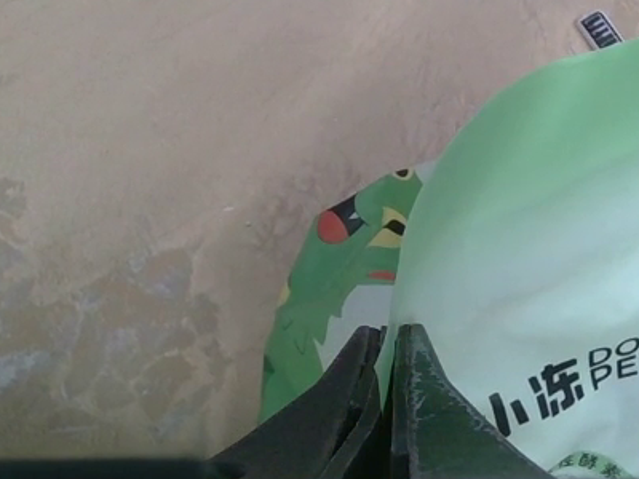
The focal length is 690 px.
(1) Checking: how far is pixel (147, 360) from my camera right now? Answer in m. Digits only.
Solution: 0.332
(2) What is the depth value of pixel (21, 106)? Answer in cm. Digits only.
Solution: 36.5
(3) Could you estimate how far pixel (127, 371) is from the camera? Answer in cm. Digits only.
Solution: 32.9
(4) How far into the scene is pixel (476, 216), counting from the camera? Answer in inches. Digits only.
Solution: 5.7
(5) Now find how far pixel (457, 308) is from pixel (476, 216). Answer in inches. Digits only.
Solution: 0.9
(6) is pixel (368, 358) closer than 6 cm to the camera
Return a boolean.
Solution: False
